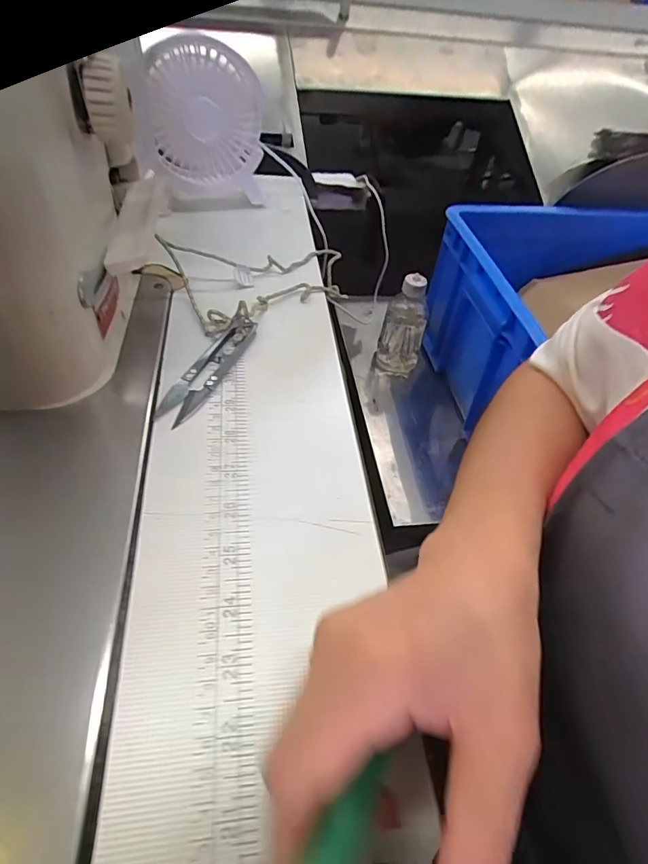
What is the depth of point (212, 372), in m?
0.31
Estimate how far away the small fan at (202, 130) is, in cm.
43.5
